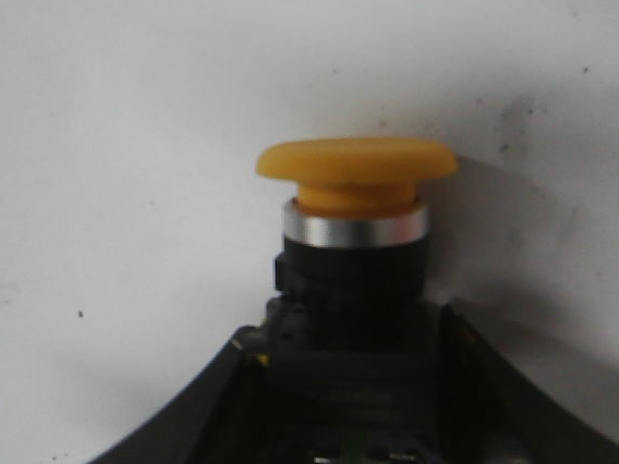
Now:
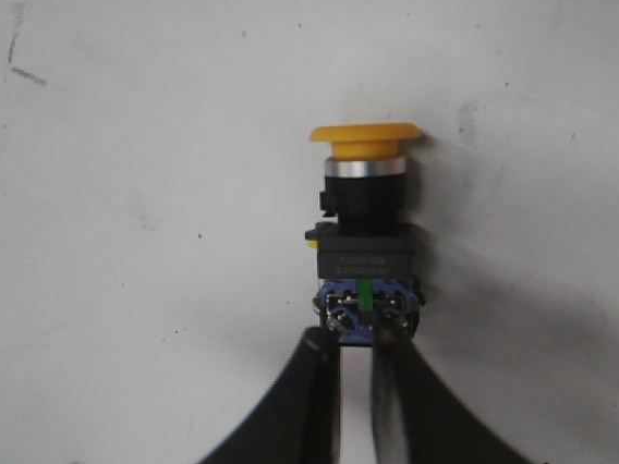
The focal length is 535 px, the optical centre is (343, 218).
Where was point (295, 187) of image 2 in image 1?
[232, 239]
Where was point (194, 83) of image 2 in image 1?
[58, 67]
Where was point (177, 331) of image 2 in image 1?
[54, 458]
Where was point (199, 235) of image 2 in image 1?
[80, 313]
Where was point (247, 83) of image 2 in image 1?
[146, 67]
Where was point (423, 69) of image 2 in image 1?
[441, 43]
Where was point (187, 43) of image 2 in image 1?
out of view
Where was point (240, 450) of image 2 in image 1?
on the gripper
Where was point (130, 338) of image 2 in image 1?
out of view
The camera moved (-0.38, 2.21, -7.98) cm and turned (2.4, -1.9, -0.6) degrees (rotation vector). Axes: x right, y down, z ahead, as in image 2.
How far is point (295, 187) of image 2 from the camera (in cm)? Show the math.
In image 1: (232, 239)
Lens distortion: small
With the camera's turn undone = (232, 239) rotated by (-2.4, 1.9, 0.6) degrees = (250, 260)
Disparity in y = 260 - 187 = 73 px
Pixels from centre = 260 - 218 = 42 px
Depth = (focal length · move down - pixels from centre · move ahead) / disparity = (535 · 2.21 - 42 · (-7.98)) / 73 = (1182.35 - (-335.16)) / 73 = 1517.51 / 73 = 20.8 cm
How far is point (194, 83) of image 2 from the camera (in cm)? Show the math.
In image 1: (58, 67)
Lens distortion: small
With the camera's turn undone = (58, 67) rotated by (-2.4, 1.9, 0.6) degrees = (85, 90)
Disparity in x = 85 - 194 = -109 px
Pixels from centre = 85 - 343 = -258 px
Depth = (focal length · move right - pixels from centre · move ahead) / disparity = (535 · (-0.38) - (-258) · (-7.98)) / (-109) = (-203.3 - 2058.84) / (-109) = -2262.14 / (-109) = 20.8 cm
